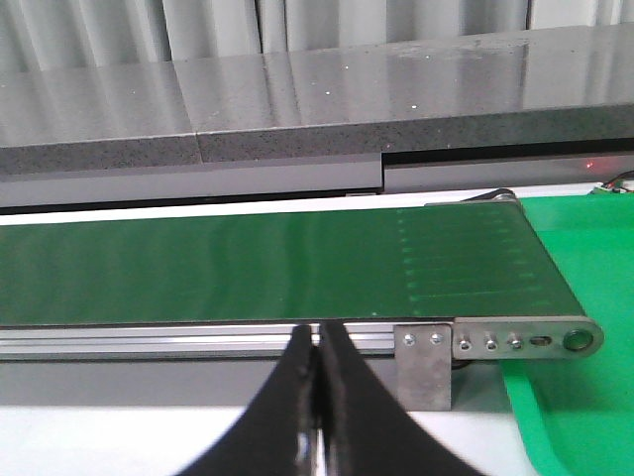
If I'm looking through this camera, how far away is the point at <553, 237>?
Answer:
Roughly 477 millimeters from the viewpoint.
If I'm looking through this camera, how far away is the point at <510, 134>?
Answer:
Roughly 556 millimeters from the viewpoint.
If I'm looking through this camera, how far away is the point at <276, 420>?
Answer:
Roughly 74 millimeters from the viewpoint.
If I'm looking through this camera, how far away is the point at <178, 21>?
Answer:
Roughly 1157 millimeters from the viewpoint.
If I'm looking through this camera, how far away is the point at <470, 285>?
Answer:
Roughly 313 millimeters from the viewpoint.
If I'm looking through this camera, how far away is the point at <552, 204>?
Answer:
Roughly 483 millimeters from the viewpoint.
